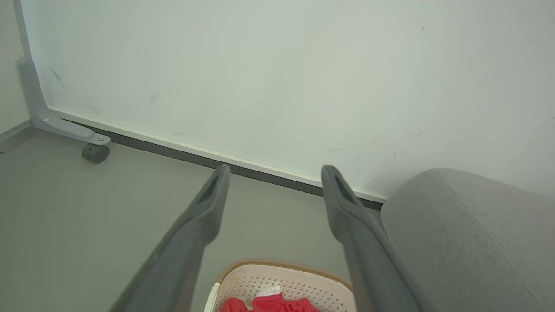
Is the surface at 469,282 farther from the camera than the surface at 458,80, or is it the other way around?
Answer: The surface at 458,80
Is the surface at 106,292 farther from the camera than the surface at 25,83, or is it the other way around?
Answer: The surface at 25,83
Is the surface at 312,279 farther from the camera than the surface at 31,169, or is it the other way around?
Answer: The surface at 31,169
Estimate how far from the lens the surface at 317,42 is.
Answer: 58.1 centimeters
